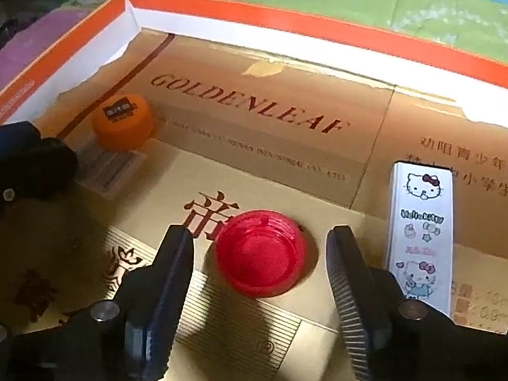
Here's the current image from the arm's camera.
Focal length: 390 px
Estimate the real-world distance between the white Hello Kitty box at (419, 256) and the orange cap at (124, 122). (Unit: metres)
0.138 m

Depth-wise, which is further back, the white Hello Kitty box at (419, 256) or the orange cap at (124, 122)?
the orange cap

Tell me if the red cap at (261, 247) is wider than 0.01 m. Reply YES or NO.
YES

Range to the red cap at (261, 247)? (Unit: metres)
0.133 m

